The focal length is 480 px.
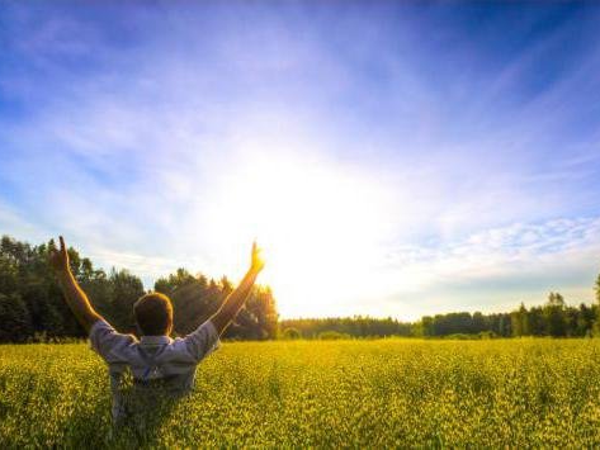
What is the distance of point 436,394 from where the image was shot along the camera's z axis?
5.25 meters

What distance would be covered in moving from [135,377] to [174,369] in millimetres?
317

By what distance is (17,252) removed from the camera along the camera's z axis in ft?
240

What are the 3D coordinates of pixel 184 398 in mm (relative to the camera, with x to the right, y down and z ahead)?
(-792, 1197, 3337)

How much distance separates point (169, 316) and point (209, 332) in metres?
0.39

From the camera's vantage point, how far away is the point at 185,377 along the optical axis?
356 centimetres

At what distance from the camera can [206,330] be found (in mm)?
3371

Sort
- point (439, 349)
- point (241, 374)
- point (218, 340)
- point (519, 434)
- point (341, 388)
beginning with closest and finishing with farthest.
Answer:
point (519, 434), point (218, 340), point (341, 388), point (241, 374), point (439, 349)

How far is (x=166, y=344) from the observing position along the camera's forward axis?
349cm

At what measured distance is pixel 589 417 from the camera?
3.27 metres

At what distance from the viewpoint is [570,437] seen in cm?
282

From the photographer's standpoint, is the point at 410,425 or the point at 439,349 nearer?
the point at 410,425

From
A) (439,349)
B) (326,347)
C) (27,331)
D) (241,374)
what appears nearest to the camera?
(241,374)

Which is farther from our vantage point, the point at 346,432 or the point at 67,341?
the point at 67,341

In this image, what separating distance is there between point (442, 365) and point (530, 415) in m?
3.66

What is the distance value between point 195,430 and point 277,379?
151 inches

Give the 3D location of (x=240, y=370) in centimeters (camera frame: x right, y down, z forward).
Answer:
(-87, 215, 712)

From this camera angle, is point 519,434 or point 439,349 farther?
point 439,349

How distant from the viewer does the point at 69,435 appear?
3.26m

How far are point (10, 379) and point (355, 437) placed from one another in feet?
18.3

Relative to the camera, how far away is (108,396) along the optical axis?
4.45m

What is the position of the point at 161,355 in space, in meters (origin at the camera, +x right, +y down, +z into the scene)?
(-0.97, 0.92, 3.42)

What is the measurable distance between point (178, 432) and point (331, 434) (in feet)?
3.05
